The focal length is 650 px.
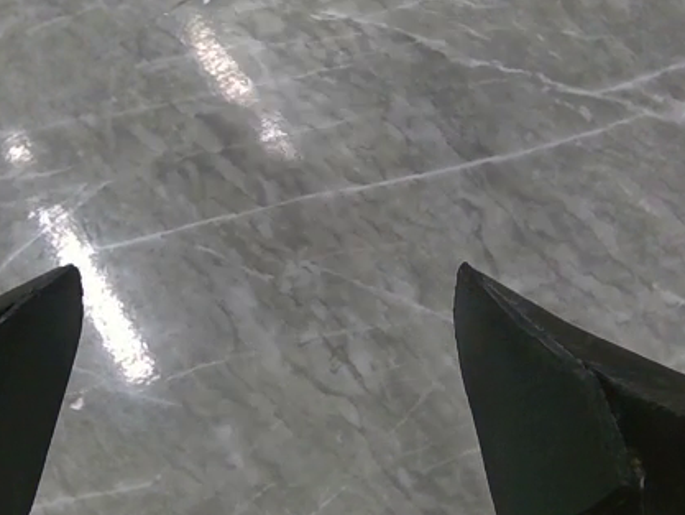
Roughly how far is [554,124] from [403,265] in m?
0.116

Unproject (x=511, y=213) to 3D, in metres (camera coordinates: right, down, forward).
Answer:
(0.089, -0.024, 0.351)

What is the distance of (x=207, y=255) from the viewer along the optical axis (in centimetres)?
34.8

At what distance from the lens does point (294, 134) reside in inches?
14.25

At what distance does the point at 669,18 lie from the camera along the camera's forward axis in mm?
372

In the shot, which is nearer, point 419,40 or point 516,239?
point 516,239

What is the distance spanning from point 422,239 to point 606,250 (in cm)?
9.4

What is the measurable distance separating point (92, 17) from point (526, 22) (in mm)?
263

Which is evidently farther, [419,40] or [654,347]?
[419,40]

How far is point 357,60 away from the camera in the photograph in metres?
0.371

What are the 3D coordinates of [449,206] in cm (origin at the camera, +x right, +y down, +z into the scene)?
(5.7, -2.8, 35.2)

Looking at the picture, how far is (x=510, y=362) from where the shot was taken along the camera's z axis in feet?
0.384

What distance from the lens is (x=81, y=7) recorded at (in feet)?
1.256

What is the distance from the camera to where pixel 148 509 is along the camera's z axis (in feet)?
1.058

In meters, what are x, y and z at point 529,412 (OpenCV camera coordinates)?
(0.030, 0.024, 0.108)

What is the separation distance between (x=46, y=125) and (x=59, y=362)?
0.916 ft

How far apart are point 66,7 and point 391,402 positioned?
307mm

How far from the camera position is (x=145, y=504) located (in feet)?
1.060

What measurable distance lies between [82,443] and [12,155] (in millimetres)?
170

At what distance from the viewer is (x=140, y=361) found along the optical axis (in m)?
0.337

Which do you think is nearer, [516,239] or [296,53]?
[516,239]
